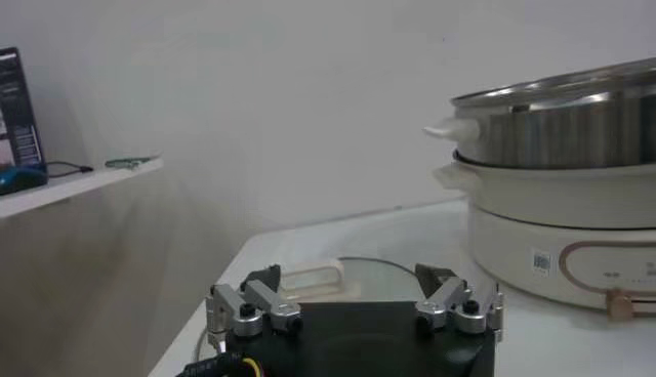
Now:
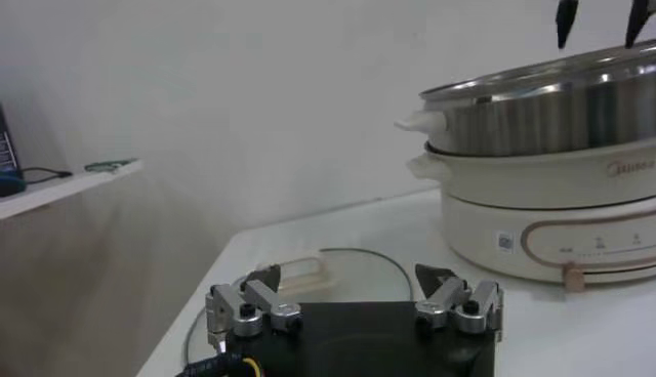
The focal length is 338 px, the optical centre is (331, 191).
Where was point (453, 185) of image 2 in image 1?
[484, 198]
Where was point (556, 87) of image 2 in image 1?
[604, 96]
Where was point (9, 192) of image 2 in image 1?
[31, 184]
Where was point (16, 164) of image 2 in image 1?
[41, 157]
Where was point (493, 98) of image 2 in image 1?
[531, 107]
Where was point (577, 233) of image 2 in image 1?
[624, 256]
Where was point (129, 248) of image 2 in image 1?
[145, 246]
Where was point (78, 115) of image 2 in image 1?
[102, 112]
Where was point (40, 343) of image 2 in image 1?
[54, 336]
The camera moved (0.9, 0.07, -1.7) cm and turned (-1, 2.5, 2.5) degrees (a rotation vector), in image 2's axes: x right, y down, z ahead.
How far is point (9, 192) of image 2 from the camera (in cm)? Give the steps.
Same point in image 1: (31, 184)
Lens distortion: small
With the camera's turn undone = (31, 184) rotated by (1, -2.5, -2.5) degrees = (3, 192)
Shift in x = 3 - 9 = -6 px, too small to triangulate
Depth ≈ 48.4 cm
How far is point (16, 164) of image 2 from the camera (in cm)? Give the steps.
Same point in image 1: (41, 157)
Lens distortion: small
With the camera's turn undone = (41, 157) rotated by (1, -2.5, -2.5) degrees = (12, 163)
Shift in x = 12 - 16 = -4 px, too small to triangulate
Depth ≈ 67.1 cm
